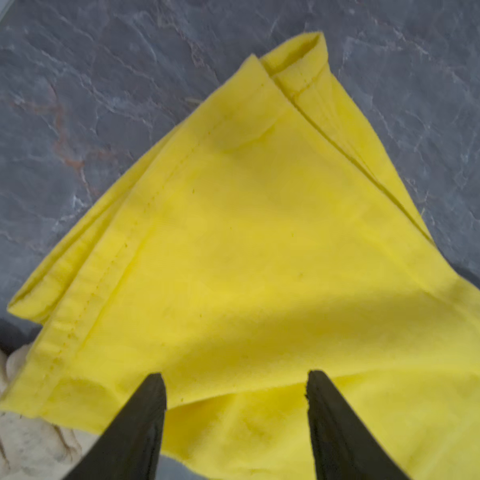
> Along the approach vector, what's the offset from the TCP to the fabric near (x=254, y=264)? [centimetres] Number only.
7.5
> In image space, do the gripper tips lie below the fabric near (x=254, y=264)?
yes
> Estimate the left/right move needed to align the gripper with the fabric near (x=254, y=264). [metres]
right 0.015
